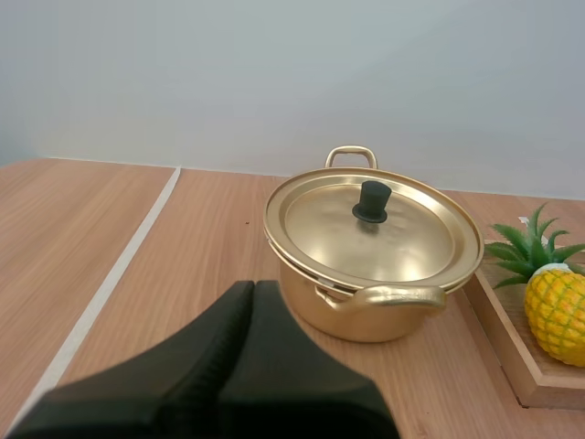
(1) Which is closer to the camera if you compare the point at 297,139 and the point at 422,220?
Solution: That's the point at 422,220.
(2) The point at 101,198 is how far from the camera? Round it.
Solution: 42 centimetres from the camera.
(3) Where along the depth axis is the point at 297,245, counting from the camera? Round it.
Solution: Roughly 26 centimetres.
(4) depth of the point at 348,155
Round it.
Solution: Maybe 48 centimetres.
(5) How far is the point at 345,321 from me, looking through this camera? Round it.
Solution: Roughly 25 centimetres from the viewpoint.
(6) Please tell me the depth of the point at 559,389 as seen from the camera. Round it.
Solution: I'd say 23 centimetres.
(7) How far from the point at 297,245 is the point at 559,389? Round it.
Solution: Best guess: 20 centimetres.
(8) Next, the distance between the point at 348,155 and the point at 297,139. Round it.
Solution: 7 centimetres or so.
